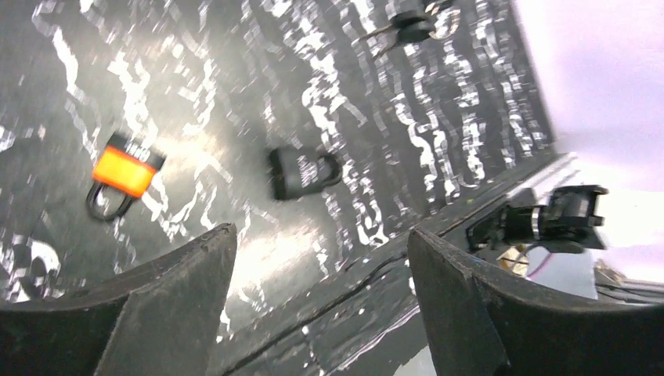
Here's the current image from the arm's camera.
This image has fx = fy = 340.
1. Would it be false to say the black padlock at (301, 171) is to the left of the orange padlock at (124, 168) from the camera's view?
Yes.
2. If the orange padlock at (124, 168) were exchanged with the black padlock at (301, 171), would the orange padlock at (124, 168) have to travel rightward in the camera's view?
Yes.
